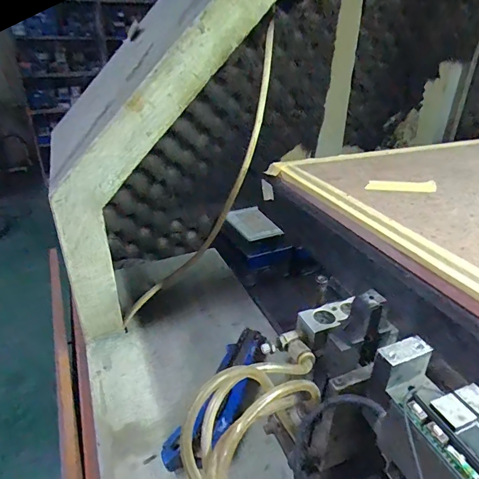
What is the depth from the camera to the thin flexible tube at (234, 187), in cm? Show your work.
Edge pixels: (273, 21), (123, 327)
Actual size across the line of sight ≈ 36.1 cm
Apparent size = √((273 − 123)² + (327 − 21)²) = 341 px
Focal length ≈ 380 px
Distance = focal length × actual size / apparent size = 380 × 36.1 / 341 = 40.2 cm
